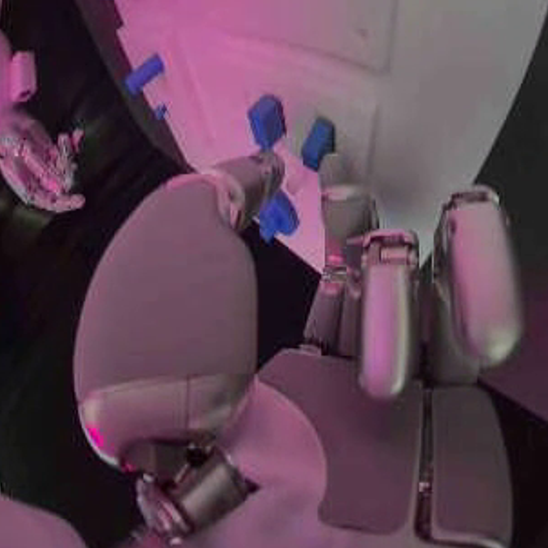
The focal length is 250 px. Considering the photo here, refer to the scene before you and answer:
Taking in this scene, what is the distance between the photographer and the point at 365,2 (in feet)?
0.186

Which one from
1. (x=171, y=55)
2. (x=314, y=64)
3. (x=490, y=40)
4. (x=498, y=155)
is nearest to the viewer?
(x=490, y=40)

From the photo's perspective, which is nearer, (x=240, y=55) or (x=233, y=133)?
(x=240, y=55)

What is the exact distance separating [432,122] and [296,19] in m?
0.068

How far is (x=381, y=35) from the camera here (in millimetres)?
62

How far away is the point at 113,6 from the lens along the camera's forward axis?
191 millimetres

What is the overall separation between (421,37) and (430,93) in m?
0.018

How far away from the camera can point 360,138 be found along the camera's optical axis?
0.103 metres

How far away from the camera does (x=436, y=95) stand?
6.6cm

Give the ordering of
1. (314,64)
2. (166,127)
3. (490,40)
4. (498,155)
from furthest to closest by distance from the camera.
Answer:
(166,127)
(314,64)
(498,155)
(490,40)

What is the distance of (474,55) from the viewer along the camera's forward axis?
0.047m

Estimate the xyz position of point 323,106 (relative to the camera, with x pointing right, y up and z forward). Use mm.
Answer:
(24, 65, 104)

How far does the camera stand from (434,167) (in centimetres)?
8.8

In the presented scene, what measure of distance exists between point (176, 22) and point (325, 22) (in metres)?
0.139

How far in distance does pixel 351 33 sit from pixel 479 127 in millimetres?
57

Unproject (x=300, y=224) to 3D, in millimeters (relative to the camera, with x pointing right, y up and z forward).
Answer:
(25, 38, 229)

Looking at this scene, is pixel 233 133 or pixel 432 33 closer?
pixel 432 33

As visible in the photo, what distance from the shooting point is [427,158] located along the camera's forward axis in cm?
8.7

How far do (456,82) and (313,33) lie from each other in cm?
6.0

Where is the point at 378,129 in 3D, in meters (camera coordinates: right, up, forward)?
(0.048, 0.051, 0.096)

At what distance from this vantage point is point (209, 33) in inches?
4.85

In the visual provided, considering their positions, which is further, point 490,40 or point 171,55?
point 171,55

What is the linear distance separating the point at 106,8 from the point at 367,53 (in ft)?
1.261
